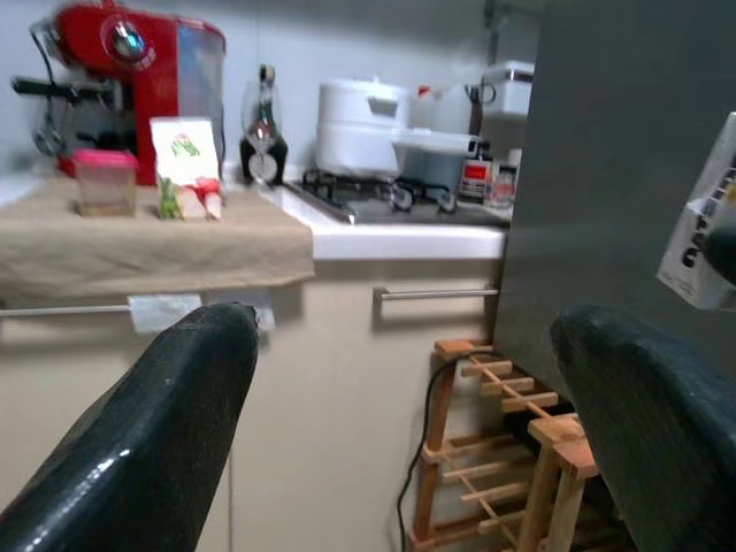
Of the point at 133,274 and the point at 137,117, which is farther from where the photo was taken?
the point at 137,117

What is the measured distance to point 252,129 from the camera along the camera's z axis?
2.993 feet

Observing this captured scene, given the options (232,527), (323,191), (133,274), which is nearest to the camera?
(133,274)

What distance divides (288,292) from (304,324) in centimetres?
5.2

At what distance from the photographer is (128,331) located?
0.531 m

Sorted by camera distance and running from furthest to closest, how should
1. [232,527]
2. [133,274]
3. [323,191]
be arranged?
1. [323,191]
2. [232,527]
3. [133,274]

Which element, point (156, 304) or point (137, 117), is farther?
point (137, 117)

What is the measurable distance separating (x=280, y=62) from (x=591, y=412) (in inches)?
42.33

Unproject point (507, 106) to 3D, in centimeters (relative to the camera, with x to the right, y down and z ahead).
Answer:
(31.4, -39.9, 109.0)

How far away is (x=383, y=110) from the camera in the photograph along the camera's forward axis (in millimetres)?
870

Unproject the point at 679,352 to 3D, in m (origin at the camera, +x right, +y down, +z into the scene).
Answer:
(0.046, 0.011, 0.070)

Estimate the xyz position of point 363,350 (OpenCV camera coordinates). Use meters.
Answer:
(-0.013, 0.104, 0.662)

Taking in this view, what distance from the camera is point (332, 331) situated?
2.080ft

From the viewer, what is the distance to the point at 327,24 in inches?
40.14

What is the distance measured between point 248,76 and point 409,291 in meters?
0.648

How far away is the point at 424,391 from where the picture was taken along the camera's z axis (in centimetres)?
72.8

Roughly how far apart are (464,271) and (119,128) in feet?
2.397

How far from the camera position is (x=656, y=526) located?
0.069 metres

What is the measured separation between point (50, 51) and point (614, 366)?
929 millimetres

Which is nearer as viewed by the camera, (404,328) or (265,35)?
(404,328)

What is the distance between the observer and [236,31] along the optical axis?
0.960m

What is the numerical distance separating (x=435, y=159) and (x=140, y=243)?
671 mm

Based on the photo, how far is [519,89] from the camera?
3.561 feet
